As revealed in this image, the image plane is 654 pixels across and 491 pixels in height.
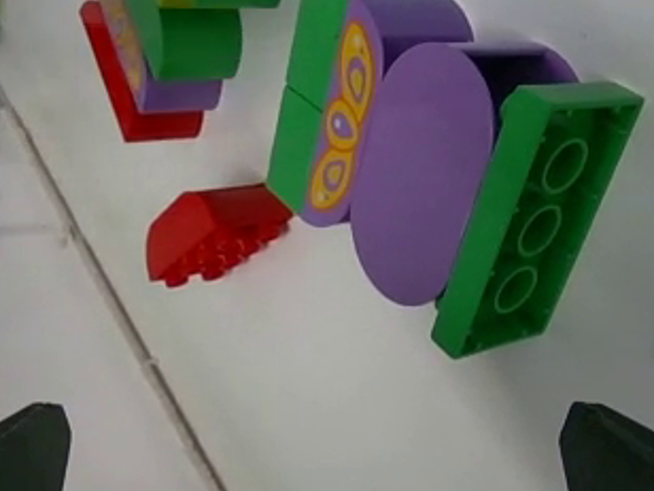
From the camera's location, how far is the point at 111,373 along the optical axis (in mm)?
447

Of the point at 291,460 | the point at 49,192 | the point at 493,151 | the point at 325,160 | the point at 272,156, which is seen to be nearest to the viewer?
the point at 493,151

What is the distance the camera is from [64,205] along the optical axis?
47.8 centimetres

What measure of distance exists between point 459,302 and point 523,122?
1.72 inches

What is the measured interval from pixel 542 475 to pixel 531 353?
3.2cm

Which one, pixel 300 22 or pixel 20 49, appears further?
pixel 20 49

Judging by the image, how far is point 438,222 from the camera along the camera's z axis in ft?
0.620

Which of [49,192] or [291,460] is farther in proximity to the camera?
[49,192]

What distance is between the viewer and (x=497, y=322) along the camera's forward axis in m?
0.194

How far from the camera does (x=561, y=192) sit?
0.182 meters

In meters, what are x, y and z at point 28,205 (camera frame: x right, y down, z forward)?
(-0.185, -0.025, 0.520)

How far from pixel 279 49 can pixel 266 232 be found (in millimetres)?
62

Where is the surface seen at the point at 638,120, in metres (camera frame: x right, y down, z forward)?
(0.067, -0.027, 0.181)

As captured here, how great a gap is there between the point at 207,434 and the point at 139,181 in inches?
4.79

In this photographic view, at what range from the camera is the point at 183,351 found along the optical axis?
380 mm

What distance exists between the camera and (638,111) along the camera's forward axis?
18.0 centimetres

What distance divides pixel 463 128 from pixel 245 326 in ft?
0.565

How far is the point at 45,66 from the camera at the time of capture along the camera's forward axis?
0.473m

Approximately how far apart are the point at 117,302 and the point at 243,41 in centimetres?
18.1

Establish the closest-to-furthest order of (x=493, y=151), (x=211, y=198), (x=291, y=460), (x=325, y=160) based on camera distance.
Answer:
(x=493, y=151)
(x=325, y=160)
(x=211, y=198)
(x=291, y=460)

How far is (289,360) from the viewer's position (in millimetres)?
308

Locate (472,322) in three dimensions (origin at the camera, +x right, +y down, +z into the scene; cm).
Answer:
(3.3, 1.7, 18.7)

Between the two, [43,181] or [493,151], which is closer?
[493,151]
